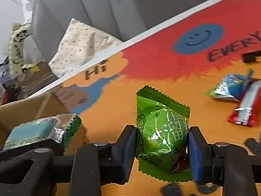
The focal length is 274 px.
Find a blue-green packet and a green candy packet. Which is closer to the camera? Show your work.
Blue-green packet: at (227, 87), depth ≈ 31.6 cm
Green candy packet: at (162, 133), depth ≈ 13.1 cm
Depths: 13.1 < 31.6
Closer: green candy packet
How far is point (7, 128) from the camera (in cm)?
37.6
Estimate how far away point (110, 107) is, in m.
0.431
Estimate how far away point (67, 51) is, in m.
1.053
